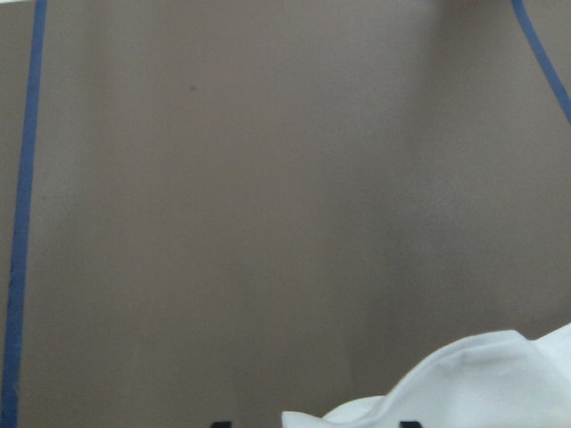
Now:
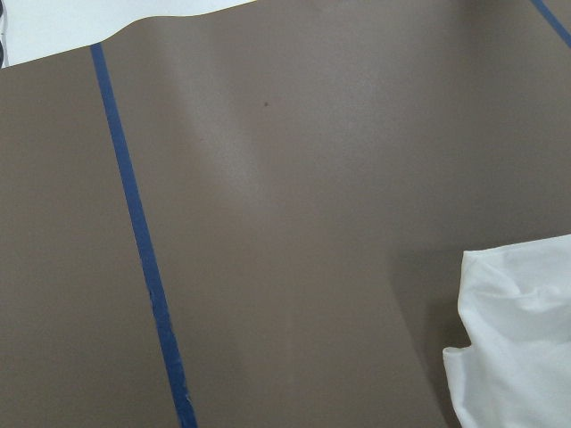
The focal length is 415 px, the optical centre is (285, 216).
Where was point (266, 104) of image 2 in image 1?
[195, 89]
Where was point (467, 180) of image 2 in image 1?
[387, 207]
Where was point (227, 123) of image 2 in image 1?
[147, 102]
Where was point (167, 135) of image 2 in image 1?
[82, 105]
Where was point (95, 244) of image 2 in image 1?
out of view
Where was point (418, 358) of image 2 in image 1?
[273, 395]
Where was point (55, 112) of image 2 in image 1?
out of view
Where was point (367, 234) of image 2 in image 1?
[258, 247]
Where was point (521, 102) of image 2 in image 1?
[475, 131]
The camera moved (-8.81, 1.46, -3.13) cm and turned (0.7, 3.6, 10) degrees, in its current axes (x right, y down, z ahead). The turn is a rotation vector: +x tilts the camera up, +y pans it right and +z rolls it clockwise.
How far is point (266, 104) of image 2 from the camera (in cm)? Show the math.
Match in image 1: (195, 89)
Lens distortion: small
Corrected for the turn = (195, 89) rotated by (-0.7, -3.6, -10) degrees = (147, 112)
Disparity in x = 147 − 266 = -119 px
Pixels from centre = 147 − 285 = -138 px
Depth = (focal length × move right − pixels from centre × move ahead) ÷ disparity = (415 × (-8.81) − (-138) × (-3.13)) ÷ (-119) = (-3656.15 − 431.94) ÷ (-119) = -4088.09 ÷ (-119) = 34.4 cm
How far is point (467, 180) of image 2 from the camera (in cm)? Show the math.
Match in image 1: (387, 207)
Lens distortion: small
Corrected for the turn = (387, 207) rotated by (-0.7, -3.6, -10) degrees = (357, 197)
Disparity in x = 357 − 467 = -110 px
Pixels from centre = 357 − 285 = 72 px
Depth = (focal length × move right − pixels from centre × move ahead) ÷ disparity = (415 × (-8.81) − 72 × (-3.13)) ÷ (-110) = (-3656.15 − (-225.36)) ÷ (-110) = -3430.79 ÷ (-110) = 31.2 cm
